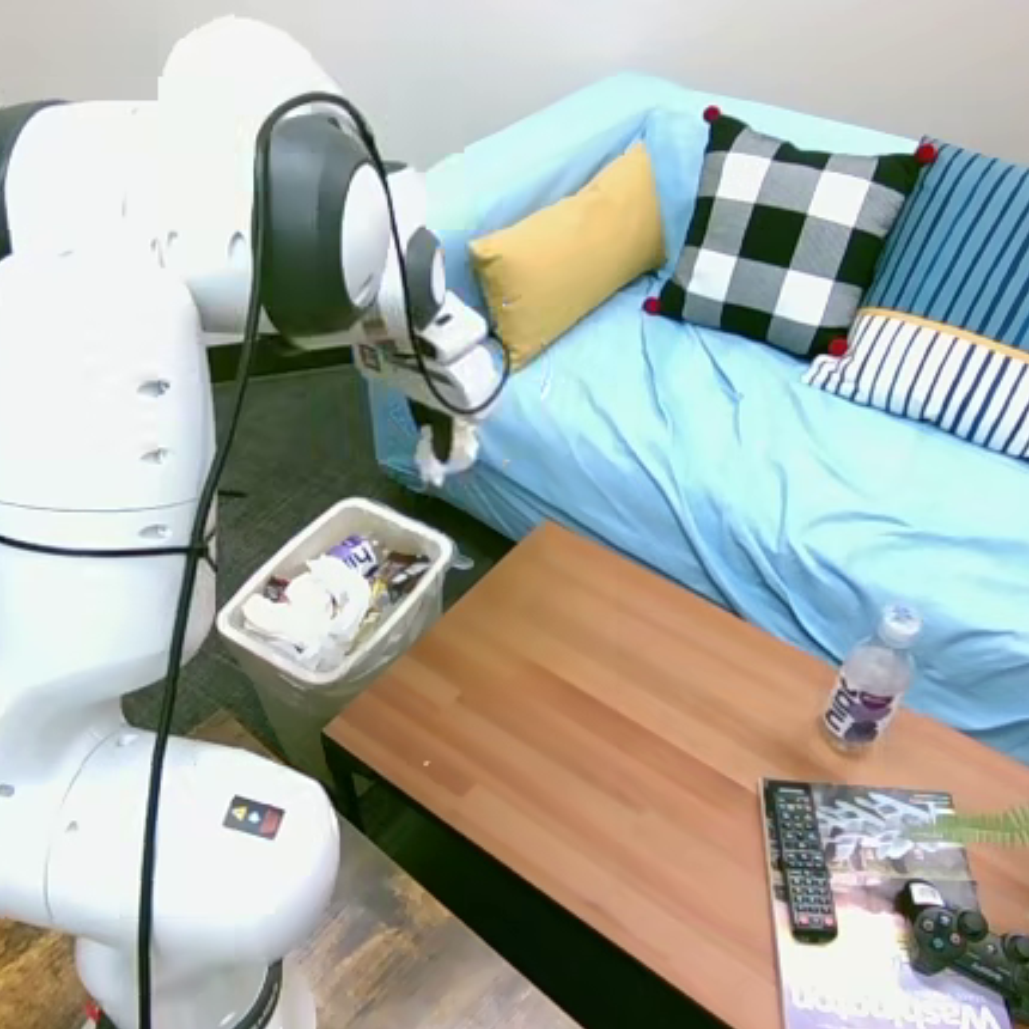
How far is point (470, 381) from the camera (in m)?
0.969
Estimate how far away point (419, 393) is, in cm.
103.8
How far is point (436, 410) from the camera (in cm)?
106.1
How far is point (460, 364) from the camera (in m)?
0.958
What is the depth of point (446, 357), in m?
0.949
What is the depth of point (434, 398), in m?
1.022
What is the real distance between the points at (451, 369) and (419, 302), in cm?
11.6
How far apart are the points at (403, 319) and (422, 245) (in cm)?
6.9
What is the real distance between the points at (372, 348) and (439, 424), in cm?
11.5
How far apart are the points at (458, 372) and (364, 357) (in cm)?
16.9
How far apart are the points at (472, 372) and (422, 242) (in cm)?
15.7
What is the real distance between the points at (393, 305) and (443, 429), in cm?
26.3
